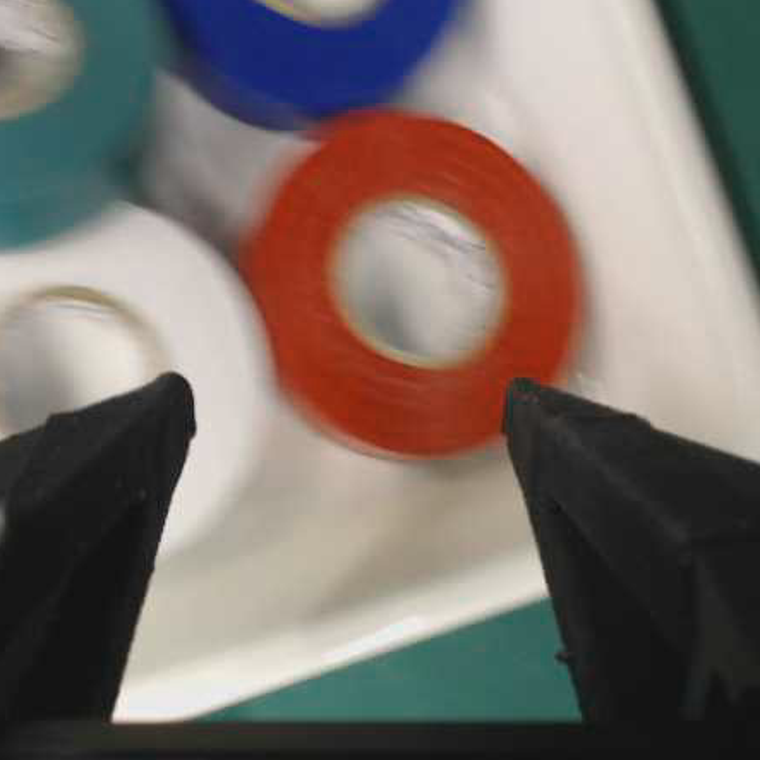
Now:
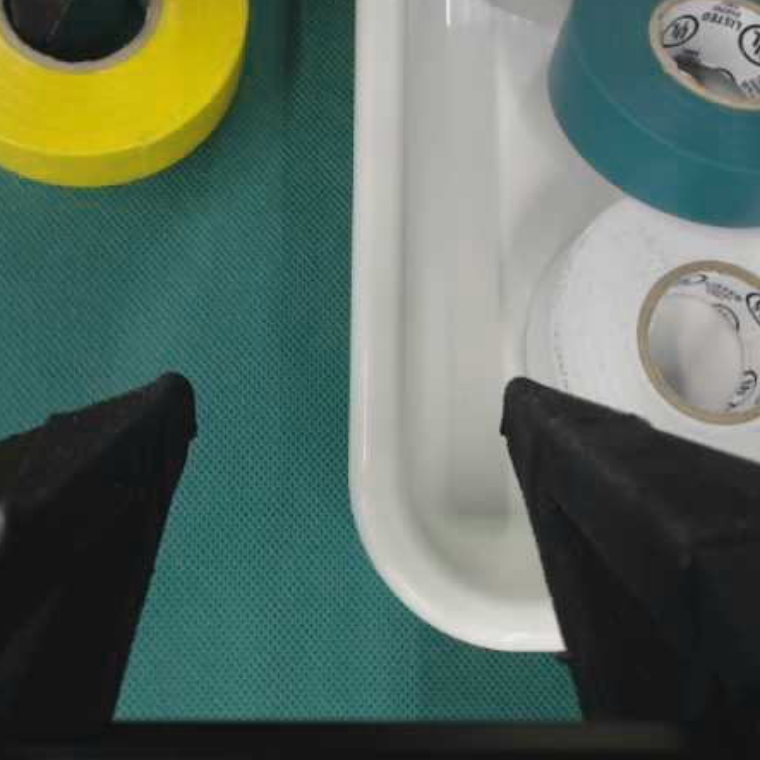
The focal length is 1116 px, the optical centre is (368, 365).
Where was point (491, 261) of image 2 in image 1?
out of view
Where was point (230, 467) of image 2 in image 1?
out of view
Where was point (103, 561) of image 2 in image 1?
on the gripper
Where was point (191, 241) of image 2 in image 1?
out of view
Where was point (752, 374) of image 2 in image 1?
hidden
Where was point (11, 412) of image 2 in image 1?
out of view
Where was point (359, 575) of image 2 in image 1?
out of view
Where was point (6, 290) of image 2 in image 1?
out of view
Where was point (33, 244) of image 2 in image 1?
out of view
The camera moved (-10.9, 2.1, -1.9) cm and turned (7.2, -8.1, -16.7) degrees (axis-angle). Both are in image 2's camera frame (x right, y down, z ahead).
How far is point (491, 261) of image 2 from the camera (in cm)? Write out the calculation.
In image 1: out of view, so can't triangulate
Estimated depth ≈ 26.5 cm
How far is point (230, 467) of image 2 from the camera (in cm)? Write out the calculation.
In image 1: out of view, so can't triangulate
Estimated depth ≈ 24.3 cm
